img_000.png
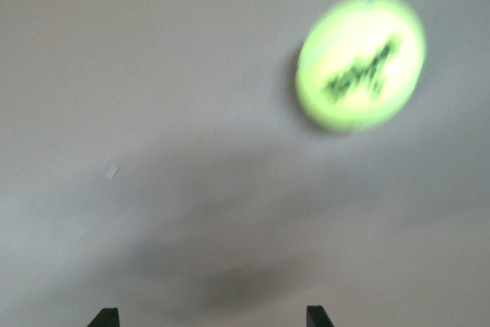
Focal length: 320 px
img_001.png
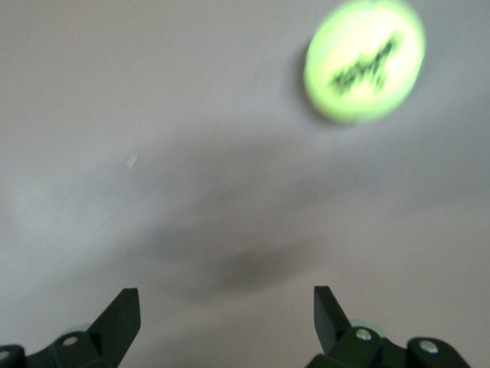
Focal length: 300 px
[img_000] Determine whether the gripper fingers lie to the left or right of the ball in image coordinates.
left
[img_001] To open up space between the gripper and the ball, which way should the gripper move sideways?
left
